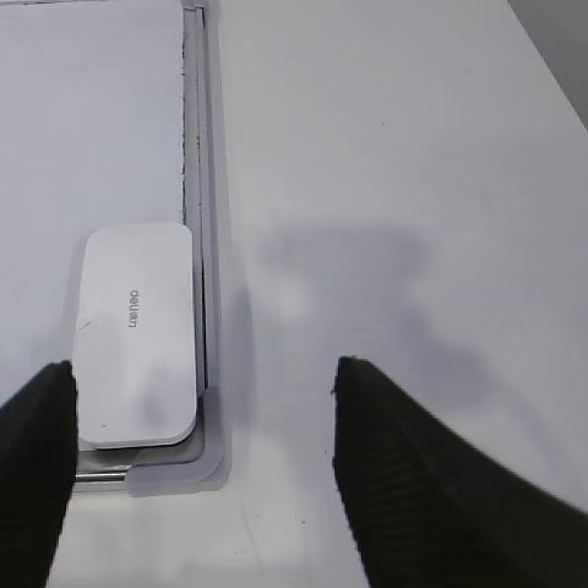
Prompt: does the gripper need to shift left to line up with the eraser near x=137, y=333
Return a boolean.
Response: true

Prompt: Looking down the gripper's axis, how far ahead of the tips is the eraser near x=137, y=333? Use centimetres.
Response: 16.6

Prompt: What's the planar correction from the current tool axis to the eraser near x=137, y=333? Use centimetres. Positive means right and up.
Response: -3.0, -8.2

